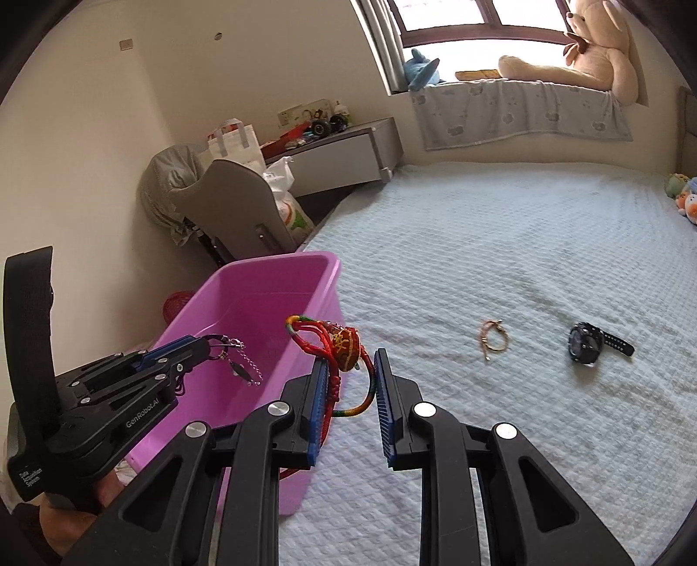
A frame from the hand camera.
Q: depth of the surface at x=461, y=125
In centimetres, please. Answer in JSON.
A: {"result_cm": 97.4}
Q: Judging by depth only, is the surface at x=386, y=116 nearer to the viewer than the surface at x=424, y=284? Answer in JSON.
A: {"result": false}
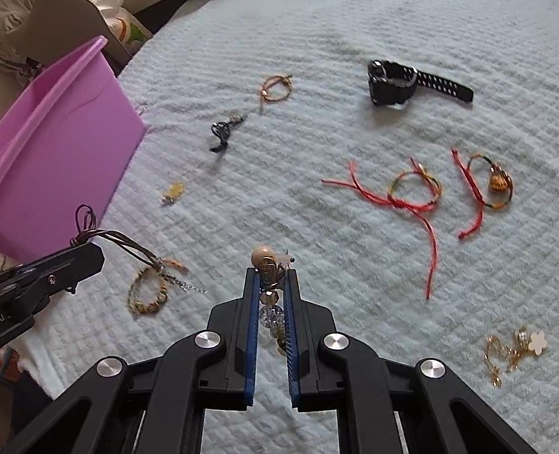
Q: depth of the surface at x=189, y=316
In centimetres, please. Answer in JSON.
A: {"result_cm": 28.4}
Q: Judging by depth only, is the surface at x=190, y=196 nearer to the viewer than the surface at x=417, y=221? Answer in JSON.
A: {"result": false}
